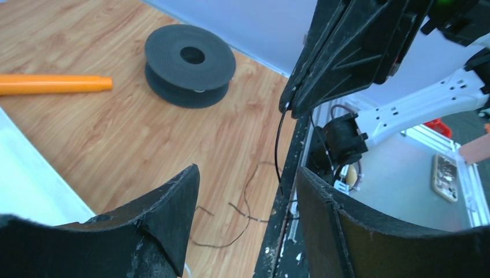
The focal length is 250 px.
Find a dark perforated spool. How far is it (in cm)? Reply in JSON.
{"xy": [191, 63], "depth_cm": 53.6}
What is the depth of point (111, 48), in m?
0.567
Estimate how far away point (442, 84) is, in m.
0.421
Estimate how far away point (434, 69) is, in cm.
65.5
